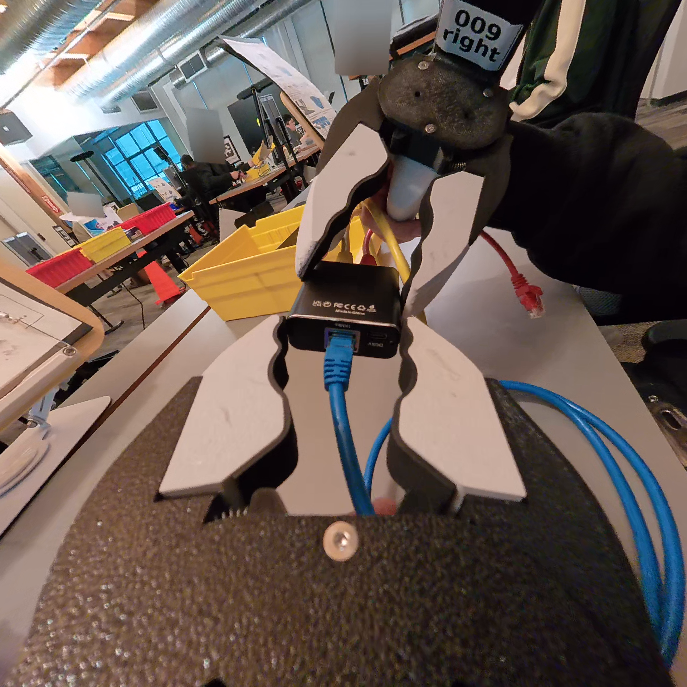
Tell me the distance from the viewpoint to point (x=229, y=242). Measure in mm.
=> 560 mm
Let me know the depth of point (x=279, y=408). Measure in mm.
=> 79 mm
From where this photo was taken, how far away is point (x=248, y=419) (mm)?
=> 76 mm
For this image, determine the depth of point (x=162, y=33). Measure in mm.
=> 4480 mm
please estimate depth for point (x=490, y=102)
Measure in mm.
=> 162 mm
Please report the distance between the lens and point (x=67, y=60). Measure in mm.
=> 4630 mm
